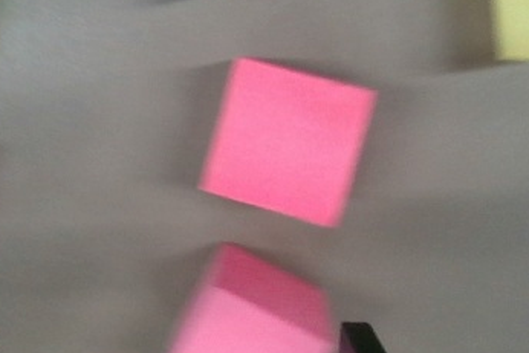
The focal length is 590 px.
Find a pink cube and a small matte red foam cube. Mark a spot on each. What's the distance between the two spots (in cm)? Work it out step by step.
Pink cube: pixel (253, 346), depth: about 27.2 cm
Small matte red foam cube: pixel (286, 144), depth: about 25.4 cm
Difference across the image: about 9.4 cm
Depth difference = 27.2 - 25.4 = 1.8 cm
Straight-line distance = sqrt(difference across the image^2 + depth difference^2) = sqrt(9.4^2 + 1.8^2) = 9.6 cm
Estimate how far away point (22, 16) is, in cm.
32.2
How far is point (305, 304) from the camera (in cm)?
29.6
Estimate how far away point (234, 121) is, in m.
0.256
